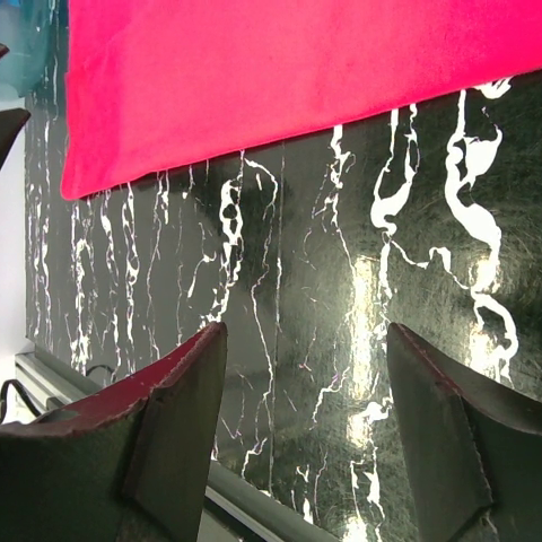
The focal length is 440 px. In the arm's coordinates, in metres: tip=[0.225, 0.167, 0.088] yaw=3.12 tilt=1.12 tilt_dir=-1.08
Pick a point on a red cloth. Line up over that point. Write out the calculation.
Red cloth: at (178, 81)
Going straight down, the gripper lands at: (422, 321)
Gap right in the picture ≈ -0.196 m
Gap up in the picture ≈ 0.174 m
Picture right, in the arm's axes = (cos(yaw), sin(yaw)) = (cos(3.12), sin(3.12)) = (-1.000, 0.022)
Picture up, in the arm's axes = (-sin(yaw), cos(yaw)) = (-0.022, -1.000)
Move = gap right · picture right + gap up · picture up = -0.196 · (-1.000, 0.022) + 0.174 · (-0.022, -1.000) = (0.192, -0.178) m
Target = tip + move = (0.225, 0.167) + (0.192, -0.178) = (0.417, -0.011) m
Distance to move = √(0.192² + (-0.178)²) = 0.262 m
Lined up before moving (within 0.02 m)? 0.262 ≥ 0.02, so no
